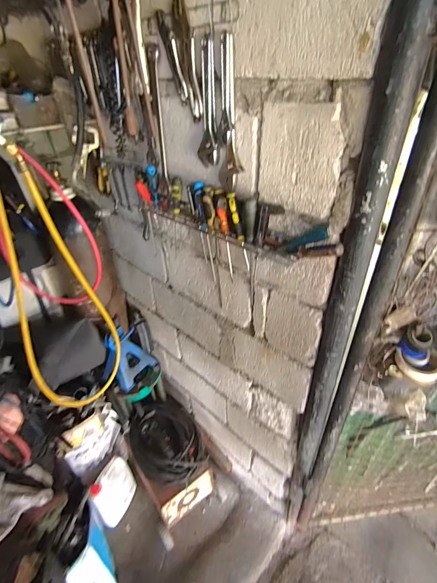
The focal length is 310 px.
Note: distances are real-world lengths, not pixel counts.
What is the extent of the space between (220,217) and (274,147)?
0.698 feet

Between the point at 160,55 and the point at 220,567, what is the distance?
5.720 ft

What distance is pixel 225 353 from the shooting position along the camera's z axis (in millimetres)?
1102

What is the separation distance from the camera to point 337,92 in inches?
19.91

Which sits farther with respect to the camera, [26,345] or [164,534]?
[164,534]

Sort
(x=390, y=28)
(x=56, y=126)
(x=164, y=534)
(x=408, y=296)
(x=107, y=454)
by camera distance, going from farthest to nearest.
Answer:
(x=107, y=454)
(x=164, y=534)
(x=56, y=126)
(x=408, y=296)
(x=390, y=28)

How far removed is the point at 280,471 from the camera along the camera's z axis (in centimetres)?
120.3

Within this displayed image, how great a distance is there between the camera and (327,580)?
118.3cm

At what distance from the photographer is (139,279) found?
136.0 cm

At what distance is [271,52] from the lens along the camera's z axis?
550 mm

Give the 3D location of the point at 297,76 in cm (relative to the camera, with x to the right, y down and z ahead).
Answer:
(13.8, -37.4, 53.8)

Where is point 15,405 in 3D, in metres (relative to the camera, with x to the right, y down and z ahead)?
(-0.683, 0.384, 1.041)

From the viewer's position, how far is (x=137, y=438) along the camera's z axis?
136.2cm

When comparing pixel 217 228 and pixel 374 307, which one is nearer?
pixel 374 307

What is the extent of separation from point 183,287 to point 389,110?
0.795m

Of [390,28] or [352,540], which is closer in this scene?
[390,28]

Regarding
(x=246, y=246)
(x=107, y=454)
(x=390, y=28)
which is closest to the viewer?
(x=390, y=28)

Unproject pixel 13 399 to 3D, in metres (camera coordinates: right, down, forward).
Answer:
(-0.691, 0.364, 1.040)

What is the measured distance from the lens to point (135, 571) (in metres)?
1.242

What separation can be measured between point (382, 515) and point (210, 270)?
1.326 m

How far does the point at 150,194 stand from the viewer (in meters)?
0.919

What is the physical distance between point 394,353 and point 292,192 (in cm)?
42.2

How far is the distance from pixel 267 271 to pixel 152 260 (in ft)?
1.788
